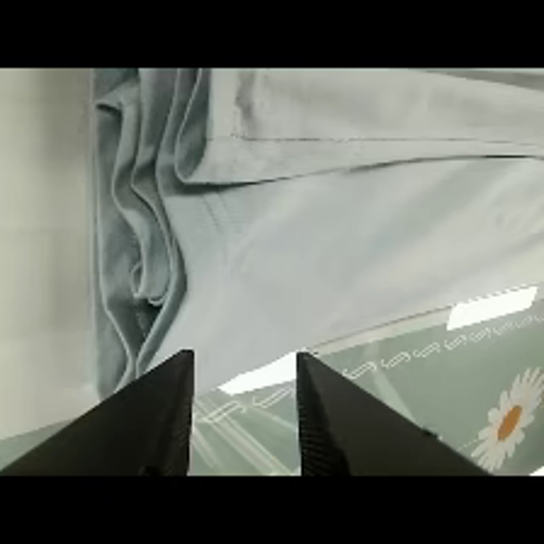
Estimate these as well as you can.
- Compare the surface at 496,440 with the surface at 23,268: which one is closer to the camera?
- The surface at 23,268.
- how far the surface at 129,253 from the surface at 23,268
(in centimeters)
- Approx. 3.9cm.
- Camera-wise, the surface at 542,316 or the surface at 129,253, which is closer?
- The surface at 129,253.
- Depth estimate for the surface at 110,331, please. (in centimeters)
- Approx. 22.7cm.
